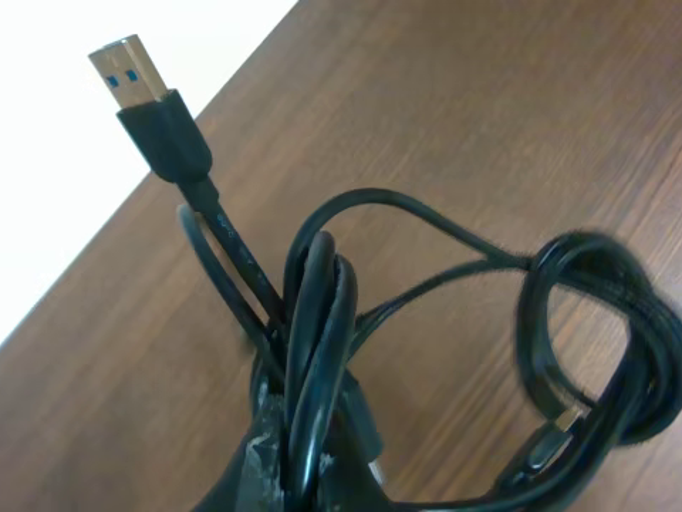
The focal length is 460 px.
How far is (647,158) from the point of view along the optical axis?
1.186 ft

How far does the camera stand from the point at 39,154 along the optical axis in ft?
1.285

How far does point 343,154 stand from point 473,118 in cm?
12.0

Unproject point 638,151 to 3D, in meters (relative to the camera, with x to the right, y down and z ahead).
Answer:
(0.226, -0.080, 0.365)

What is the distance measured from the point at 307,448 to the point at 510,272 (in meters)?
0.310

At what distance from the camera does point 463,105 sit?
16.73 inches

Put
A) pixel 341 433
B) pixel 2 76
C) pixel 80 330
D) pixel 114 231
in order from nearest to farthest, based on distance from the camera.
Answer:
pixel 341 433
pixel 2 76
pixel 80 330
pixel 114 231

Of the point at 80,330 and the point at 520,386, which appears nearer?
the point at 520,386

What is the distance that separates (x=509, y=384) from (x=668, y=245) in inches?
5.79

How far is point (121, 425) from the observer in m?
0.378

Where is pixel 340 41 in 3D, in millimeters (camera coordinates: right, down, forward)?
(-1, -233, 503)

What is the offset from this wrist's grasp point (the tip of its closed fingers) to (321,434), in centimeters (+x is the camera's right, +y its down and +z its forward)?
(0.4, -0.5, -2.1)

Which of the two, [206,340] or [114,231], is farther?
[114,231]

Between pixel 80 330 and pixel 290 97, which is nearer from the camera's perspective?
pixel 80 330

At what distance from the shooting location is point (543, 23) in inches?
17.37

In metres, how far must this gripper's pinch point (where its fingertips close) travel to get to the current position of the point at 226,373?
0.299

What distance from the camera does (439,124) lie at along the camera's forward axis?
1.388ft

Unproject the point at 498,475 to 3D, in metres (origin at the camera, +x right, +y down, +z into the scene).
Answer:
(0.098, 0.138, 0.295)

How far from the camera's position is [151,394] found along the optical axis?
15.10 inches

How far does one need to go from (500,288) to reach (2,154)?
418 millimetres

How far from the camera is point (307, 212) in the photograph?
1.375 ft

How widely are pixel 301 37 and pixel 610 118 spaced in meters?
0.325

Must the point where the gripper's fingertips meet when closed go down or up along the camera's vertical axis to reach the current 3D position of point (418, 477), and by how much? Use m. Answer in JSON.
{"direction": "down", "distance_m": 0.113}

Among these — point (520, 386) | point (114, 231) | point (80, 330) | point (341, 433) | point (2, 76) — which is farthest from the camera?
point (114, 231)

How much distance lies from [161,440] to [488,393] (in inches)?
10.08

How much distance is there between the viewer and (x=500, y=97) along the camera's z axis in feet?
1.372

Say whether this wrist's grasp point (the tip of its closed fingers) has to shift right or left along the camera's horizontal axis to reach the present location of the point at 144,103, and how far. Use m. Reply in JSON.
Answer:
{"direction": "left", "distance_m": 0.040}
